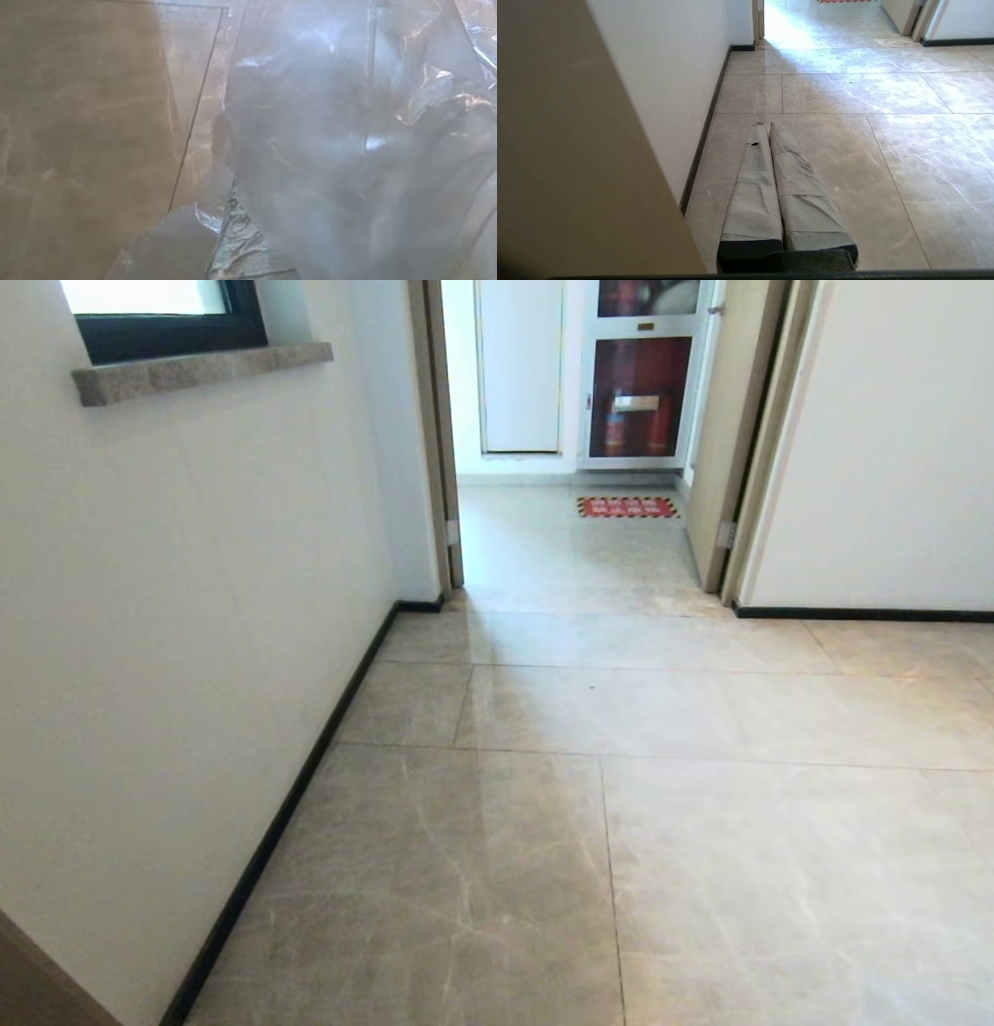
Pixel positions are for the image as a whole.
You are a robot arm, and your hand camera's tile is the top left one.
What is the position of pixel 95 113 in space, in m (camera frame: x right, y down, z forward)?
(-0.272, -0.050, 1.023)

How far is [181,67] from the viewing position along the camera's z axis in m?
1.092

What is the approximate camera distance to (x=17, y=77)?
108.5 centimetres

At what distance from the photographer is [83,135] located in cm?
99.1

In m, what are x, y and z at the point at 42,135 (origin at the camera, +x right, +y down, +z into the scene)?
(-0.353, -0.010, 0.993)

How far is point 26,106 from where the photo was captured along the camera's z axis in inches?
40.84

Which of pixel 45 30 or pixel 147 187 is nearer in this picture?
pixel 147 187

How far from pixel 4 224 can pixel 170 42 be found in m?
0.465

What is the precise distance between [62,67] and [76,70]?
28 mm

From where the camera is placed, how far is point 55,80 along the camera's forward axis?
1079 mm

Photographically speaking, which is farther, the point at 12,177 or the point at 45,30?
the point at 45,30

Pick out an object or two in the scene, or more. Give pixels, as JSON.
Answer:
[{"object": "trash bag", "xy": [385, 70]}]

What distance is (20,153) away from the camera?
969mm

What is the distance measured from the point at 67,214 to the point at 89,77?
0.993ft

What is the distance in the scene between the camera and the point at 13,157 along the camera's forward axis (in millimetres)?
967

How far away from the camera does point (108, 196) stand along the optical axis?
909 mm

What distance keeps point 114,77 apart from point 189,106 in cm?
16.9
